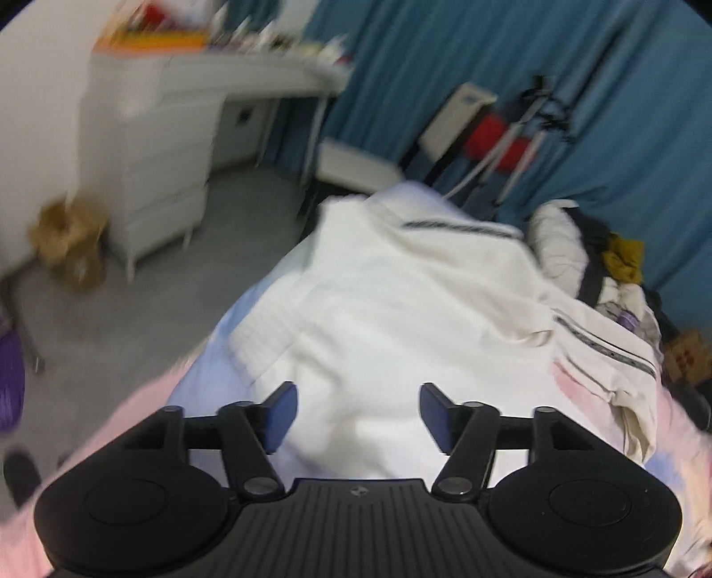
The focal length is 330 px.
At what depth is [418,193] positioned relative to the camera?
660 mm

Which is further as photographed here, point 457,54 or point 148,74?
point 457,54

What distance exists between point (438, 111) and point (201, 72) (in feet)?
3.52

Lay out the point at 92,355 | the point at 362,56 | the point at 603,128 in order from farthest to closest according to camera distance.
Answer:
the point at 362,56
the point at 603,128
the point at 92,355

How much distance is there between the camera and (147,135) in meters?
0.72

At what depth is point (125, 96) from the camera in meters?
0.59

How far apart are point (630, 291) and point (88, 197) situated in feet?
7.18

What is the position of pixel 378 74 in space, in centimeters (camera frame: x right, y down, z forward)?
(10.7, -124.3, 144.7)

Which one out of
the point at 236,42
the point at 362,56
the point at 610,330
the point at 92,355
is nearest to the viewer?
the point at 610,330

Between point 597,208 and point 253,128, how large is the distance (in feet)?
6.48

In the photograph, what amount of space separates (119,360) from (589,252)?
1.88 meters

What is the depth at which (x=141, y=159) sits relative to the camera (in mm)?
759

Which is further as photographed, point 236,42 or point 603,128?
point 603,128

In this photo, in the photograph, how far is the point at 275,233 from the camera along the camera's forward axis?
4.951 ft

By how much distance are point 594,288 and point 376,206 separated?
1.12m

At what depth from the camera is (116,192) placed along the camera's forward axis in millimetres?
784

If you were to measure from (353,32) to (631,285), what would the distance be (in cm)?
186.4

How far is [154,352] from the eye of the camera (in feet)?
2.97

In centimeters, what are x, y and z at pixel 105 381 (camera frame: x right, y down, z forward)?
(-76.2, 22.3, 76.5)

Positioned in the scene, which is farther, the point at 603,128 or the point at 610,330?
the point at 603,128

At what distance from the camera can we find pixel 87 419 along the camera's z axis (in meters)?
0.67

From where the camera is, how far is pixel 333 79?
4.304 ft

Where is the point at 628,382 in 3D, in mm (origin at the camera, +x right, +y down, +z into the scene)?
(525, 145, 473)
